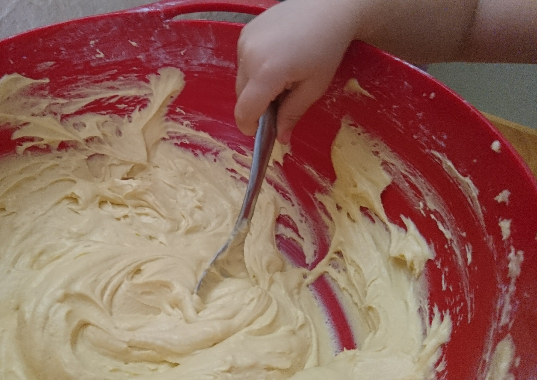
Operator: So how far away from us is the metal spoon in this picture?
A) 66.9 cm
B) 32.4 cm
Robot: B
